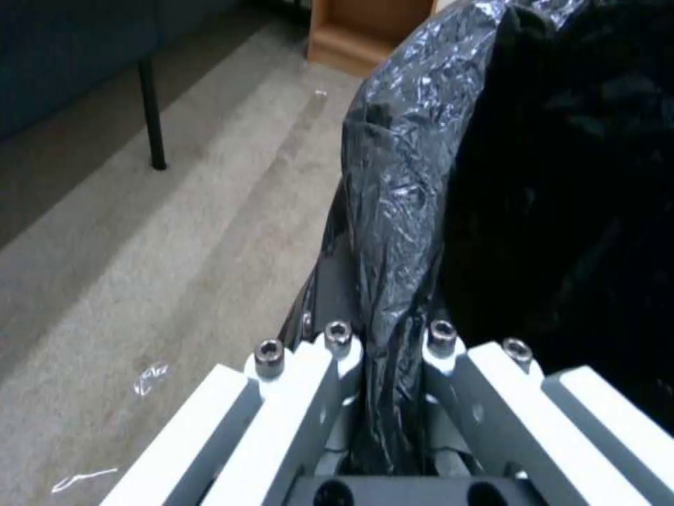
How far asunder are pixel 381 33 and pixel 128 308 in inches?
48.15

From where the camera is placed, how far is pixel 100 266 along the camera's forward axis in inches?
21.66

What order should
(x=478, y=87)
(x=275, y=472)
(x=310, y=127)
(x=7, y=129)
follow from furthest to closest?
(x=310, y=127)
(x=7, y=129)
(x=478, y=87)
(x=275, y=472)

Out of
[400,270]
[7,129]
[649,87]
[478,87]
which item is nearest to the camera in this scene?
[400,270]

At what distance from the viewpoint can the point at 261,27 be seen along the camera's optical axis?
4.471 ft

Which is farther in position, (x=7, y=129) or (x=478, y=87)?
(x=7, y=129)

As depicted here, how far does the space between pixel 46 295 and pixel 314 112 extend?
71.6 cm

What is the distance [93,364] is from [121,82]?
0.670 meters

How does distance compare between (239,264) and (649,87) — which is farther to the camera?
(239,264)

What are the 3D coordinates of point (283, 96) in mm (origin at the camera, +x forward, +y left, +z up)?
(1031, 159, 351)

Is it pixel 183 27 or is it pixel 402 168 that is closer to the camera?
pixel 402 168

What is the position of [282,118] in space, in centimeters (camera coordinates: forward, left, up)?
(95.4, 14.9, 28.0)

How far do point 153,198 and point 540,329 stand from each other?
671 millimetres

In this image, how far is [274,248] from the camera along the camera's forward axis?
0.650m

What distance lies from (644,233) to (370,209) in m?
0.163

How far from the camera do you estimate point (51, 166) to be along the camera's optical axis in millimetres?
661

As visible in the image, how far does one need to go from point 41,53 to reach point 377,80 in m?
0.464

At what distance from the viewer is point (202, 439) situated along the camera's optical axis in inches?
2.72

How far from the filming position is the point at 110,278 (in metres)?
0.540

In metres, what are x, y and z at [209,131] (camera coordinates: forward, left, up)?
(0.843, 0.313, 0.223)

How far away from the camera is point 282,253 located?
64.6 centimetres

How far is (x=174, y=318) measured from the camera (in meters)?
0.521

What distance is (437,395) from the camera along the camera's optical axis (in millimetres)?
94
